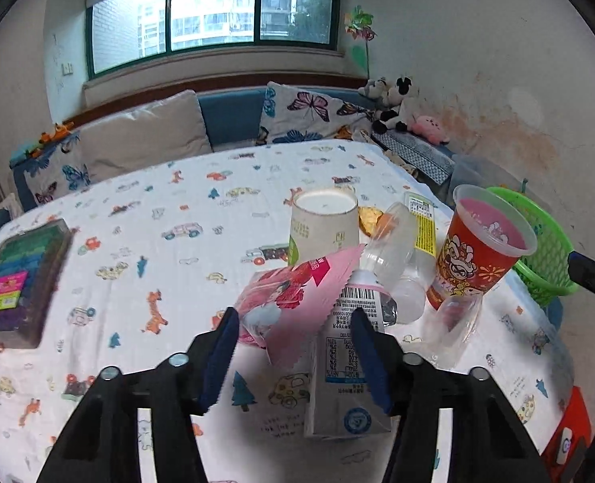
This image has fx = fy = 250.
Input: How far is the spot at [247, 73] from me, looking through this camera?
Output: 118.2 centimeters
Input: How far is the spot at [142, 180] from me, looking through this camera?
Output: 39.4 centimeters
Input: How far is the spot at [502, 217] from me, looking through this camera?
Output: 17.8 centimeters
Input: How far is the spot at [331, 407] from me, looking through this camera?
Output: 10.1 centimeters
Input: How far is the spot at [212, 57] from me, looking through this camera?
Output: 131.3 centimeters
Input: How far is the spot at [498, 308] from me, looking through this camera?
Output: 21.5 centimeters
